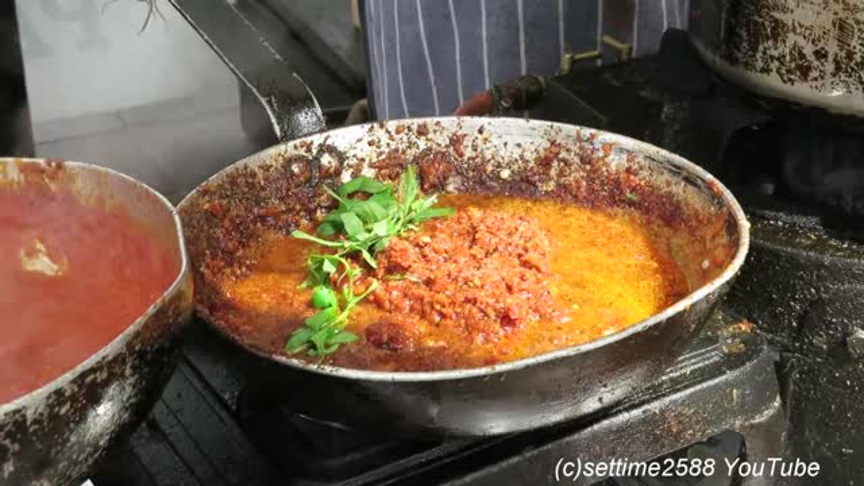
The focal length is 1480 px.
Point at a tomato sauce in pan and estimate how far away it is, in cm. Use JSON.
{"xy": [474, 288], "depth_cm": 86.3}
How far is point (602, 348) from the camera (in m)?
0.77
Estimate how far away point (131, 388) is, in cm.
70.0
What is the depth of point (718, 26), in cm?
105.8
